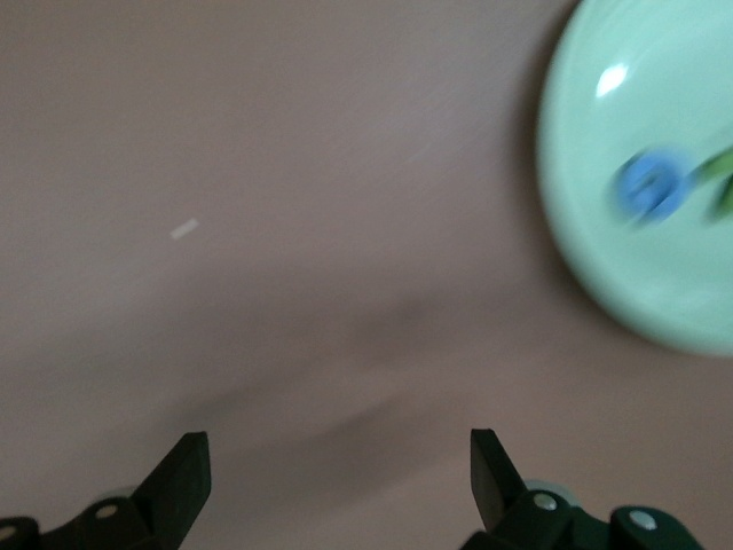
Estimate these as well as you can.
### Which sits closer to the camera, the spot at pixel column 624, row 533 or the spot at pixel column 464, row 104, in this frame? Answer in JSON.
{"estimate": "spot at pixel column 624, row 533"}

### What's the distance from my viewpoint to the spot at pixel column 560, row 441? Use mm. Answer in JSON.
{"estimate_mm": 235}

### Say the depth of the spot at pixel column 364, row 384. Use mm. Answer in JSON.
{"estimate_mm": 229}

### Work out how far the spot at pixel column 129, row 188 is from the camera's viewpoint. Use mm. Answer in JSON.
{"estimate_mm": 213}

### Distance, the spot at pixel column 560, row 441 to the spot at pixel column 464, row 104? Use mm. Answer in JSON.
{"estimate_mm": 180}

